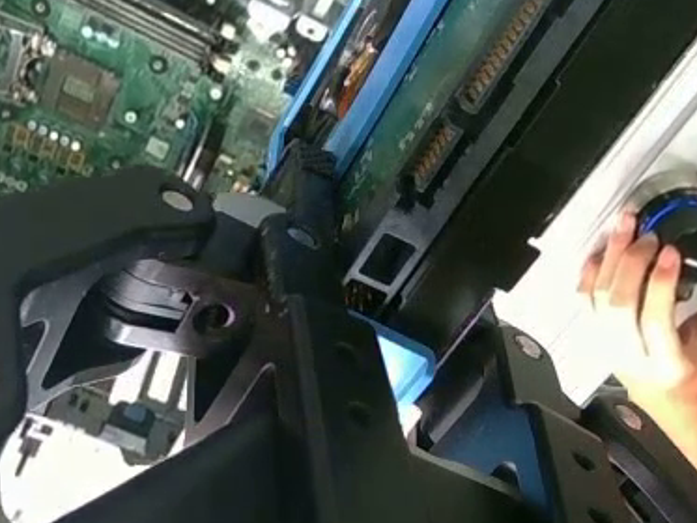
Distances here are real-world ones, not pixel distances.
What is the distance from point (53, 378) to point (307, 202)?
0.054m

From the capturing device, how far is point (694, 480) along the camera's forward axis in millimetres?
110

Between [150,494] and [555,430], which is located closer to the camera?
[150,494]

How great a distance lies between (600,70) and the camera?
10.6cm

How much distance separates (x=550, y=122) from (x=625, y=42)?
15 mm

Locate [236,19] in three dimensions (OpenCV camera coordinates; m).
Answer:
(-0.065, -0.141, 0.430)

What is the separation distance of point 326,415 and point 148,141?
427 millimetres

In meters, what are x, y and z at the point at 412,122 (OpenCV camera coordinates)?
(0.011, -0.023, 0.125)

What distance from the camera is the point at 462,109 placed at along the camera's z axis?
0.373 feet

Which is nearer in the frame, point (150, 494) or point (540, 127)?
point (150, 494)

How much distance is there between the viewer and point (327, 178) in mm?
144

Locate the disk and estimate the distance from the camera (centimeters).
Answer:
(516, 64), 10.9 centimeters

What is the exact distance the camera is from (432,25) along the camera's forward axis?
0.131m

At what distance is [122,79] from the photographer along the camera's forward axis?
1.486 feet

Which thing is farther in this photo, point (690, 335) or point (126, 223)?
point (690, 335)

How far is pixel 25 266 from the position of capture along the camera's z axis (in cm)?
8.2

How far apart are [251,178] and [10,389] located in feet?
1.397

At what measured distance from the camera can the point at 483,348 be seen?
12.9 cm
